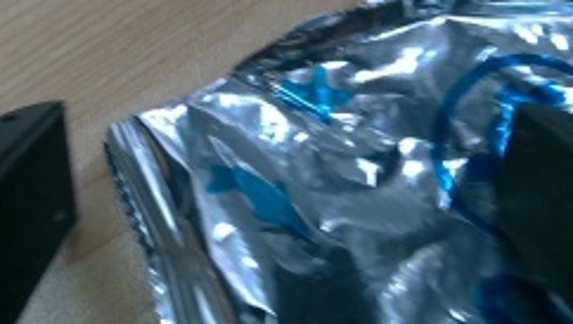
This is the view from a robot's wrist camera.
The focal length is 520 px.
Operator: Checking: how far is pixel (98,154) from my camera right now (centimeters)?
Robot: 10.8 cm
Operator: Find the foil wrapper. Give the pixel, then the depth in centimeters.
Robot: (465,206), 9.1 cm
